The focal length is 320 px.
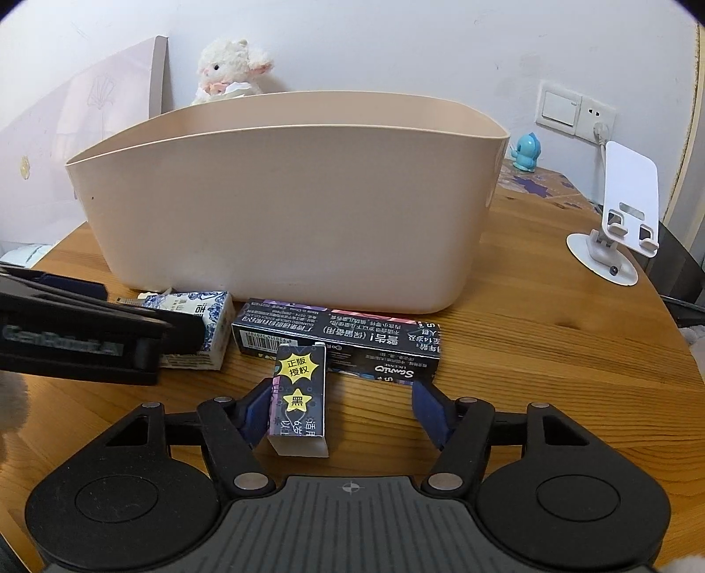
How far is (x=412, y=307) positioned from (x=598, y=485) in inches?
5.89

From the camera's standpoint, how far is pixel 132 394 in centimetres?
15.5

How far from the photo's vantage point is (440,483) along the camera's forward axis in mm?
57

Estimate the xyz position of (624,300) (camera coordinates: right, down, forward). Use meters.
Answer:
(0.247, -0.008, 0.220)

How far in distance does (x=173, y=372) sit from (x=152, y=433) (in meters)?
0.11

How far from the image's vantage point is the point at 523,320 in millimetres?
202

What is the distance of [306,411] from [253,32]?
0.68 metres

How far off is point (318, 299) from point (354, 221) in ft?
0.19

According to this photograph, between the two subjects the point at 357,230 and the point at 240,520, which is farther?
the point at 357,230

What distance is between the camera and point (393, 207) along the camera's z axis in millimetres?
142

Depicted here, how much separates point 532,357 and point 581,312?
0.08 metres

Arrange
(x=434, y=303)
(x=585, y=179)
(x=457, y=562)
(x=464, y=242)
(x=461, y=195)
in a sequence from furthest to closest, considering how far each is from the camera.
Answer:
(x=585, y=179), (x=434, y=303), (x=464, y=242), (x=461, y=195), (x=457, y=562)

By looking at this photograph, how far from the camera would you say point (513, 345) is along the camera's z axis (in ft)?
0.61

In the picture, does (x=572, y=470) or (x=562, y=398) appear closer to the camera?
(x=572, y=470)

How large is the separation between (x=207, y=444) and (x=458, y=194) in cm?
13.5

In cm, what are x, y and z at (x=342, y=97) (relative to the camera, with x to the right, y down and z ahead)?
(-0.6, -20.2, 26.8)

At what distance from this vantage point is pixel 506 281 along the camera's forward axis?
23.5cm

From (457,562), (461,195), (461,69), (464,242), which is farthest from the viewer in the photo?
(461,69)

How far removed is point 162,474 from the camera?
0.05 metres

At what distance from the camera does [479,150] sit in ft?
0.40

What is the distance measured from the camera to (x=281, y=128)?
0.12 m

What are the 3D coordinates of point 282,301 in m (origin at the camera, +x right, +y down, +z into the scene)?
(-0.036, -0.005, 0.180)

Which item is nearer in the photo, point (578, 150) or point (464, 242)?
point (464, 242)
